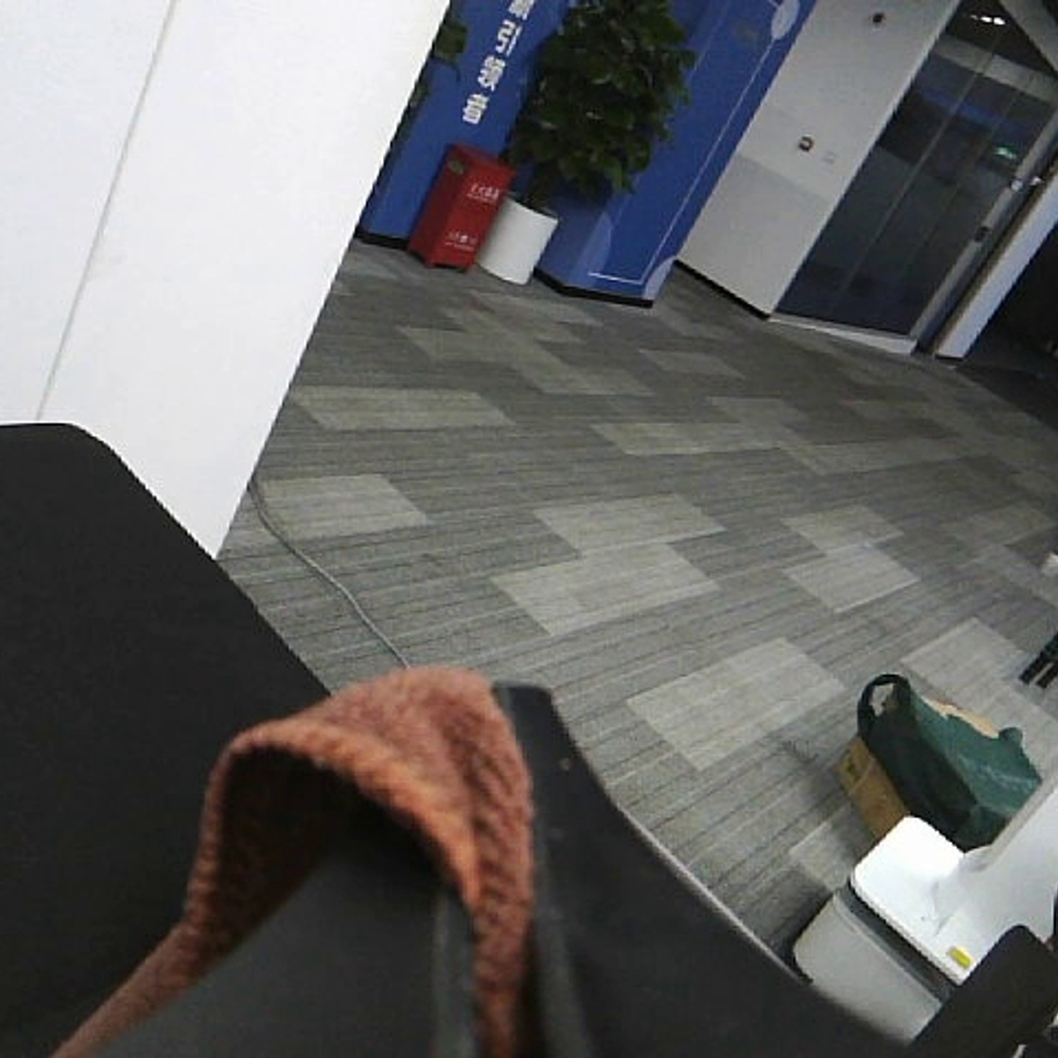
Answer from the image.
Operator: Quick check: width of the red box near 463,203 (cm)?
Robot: About 35.4 cm, judging by the image.
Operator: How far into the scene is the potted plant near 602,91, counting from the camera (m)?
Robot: 5.291 m, roughly.
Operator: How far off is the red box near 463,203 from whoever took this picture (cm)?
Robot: Maybe 526.9 cm.
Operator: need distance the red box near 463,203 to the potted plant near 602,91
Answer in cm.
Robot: I get 86.6 cm.
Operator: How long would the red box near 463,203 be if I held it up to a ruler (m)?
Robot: Maybe 0.584 m.
